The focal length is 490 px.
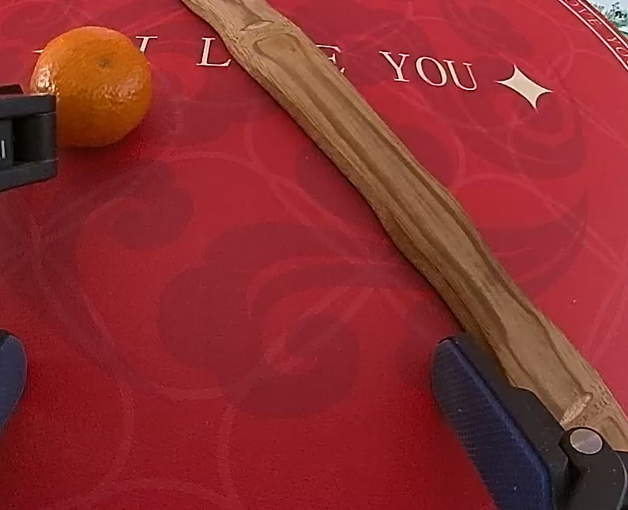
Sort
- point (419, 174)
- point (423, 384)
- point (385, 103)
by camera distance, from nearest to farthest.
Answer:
point (423, 384) → point (419, 174) → point (385, 103)

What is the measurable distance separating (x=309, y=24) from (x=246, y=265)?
11.5 cm

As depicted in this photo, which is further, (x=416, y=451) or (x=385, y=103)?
(x=385, y=103)

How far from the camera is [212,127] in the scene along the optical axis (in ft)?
0.49

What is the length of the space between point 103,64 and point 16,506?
11.8cm

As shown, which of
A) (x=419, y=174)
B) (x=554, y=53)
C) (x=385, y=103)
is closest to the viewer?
(x=419, y=174)

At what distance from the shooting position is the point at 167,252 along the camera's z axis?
125mm

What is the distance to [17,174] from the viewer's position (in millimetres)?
86

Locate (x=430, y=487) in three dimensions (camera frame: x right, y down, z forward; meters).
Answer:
(0.029, 0.055, 0.105)

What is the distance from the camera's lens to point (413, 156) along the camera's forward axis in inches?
5.69

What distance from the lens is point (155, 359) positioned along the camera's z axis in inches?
4.34

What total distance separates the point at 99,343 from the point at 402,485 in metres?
0.08

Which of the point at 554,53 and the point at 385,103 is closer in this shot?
the point at 385,103

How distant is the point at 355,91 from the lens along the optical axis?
15.5cm

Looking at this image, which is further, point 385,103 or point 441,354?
point 385,103

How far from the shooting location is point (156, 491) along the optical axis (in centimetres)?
9.5

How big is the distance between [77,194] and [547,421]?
13.3 cm

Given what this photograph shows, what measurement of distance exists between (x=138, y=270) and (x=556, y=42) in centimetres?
22.6

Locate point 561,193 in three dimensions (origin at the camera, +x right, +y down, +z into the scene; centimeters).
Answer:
(8.9, -1.9, 15.8)

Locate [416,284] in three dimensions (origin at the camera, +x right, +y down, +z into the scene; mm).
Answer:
(28, 8, 132)

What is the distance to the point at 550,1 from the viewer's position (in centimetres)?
23.8

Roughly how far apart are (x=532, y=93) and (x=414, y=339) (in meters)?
0.13

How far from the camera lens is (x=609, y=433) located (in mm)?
109
